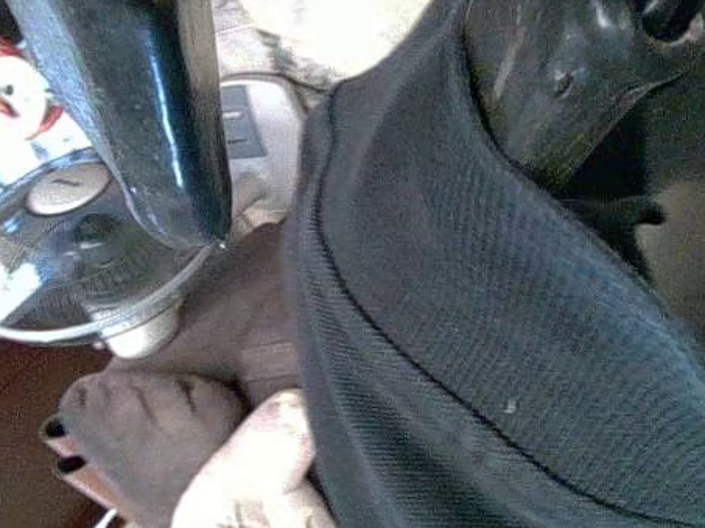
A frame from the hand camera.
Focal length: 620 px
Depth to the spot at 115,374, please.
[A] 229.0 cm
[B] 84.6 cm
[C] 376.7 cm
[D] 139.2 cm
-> [B]
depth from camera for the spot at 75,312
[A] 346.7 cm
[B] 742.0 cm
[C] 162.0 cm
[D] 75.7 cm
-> [D]
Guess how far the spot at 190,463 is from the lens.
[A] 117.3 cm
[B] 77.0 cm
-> [B]
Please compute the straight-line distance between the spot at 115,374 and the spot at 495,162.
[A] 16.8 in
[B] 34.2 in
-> [B]
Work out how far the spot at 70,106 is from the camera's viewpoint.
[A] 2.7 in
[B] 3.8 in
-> [A]
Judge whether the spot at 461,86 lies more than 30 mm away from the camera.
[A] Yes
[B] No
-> [A]
